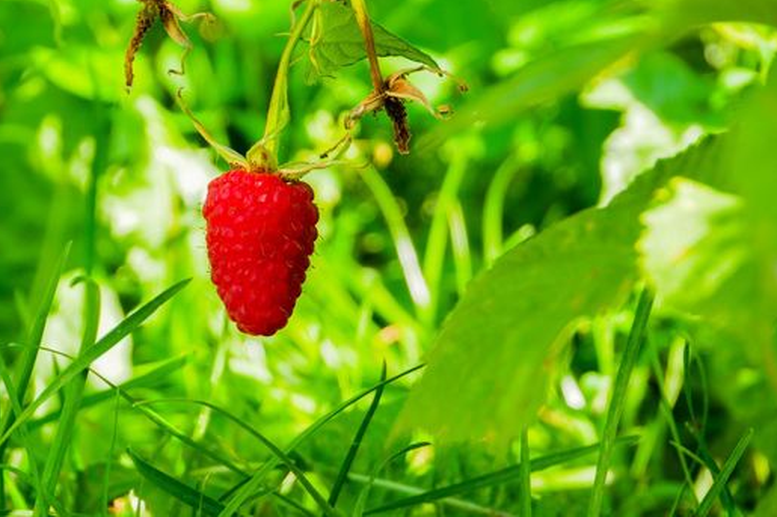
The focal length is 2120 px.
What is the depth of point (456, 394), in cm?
27.1
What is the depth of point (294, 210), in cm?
31.0
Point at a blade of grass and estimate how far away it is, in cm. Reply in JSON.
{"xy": [23, 374], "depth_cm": 33.8}
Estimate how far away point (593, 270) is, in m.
0.27
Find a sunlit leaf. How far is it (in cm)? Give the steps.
Pixel: (350, 42)
Endpoints: (313, 36), (435, 61)
Size in the image = sqrt((435 - 313)^2 + (61 - 36)^2) = 125 px
True size: about 1.8 cm
Depth = focal length * true size / size in the image = 2120 * 1.8 / 125 = 30.5 cm
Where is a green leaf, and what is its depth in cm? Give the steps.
Pixel: (534, 314)
Endpoints: (426, 428), (715, 139)
Size in the image = sqrt((715 - 426)^2 + (428 - 139)^2) = 409 px
True size: about 5.2 cm
Depth = focal length * true size / size in the image = 2120 * 5.2 / 409 = 27.0 cm
